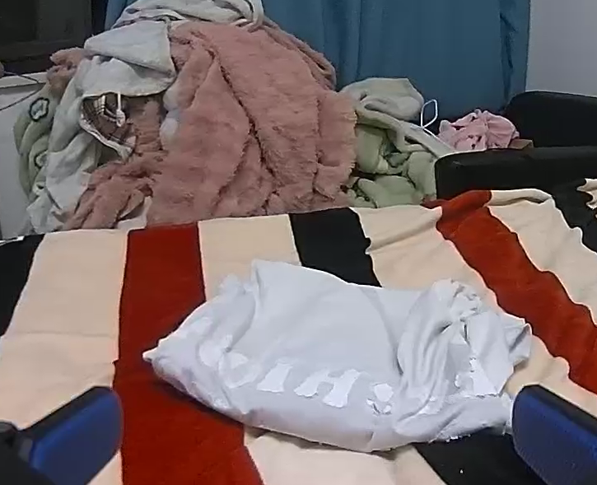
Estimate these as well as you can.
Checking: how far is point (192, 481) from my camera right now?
35.8 centimeters
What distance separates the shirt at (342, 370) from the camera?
44.2 centimeters
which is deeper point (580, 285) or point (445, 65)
point (445, 65)
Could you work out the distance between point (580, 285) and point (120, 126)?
102.1 centimeters
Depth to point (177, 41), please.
129.3 centimeters
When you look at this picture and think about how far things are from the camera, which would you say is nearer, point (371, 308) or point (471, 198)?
point (371, 308)
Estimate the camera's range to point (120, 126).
130.1 centimeters
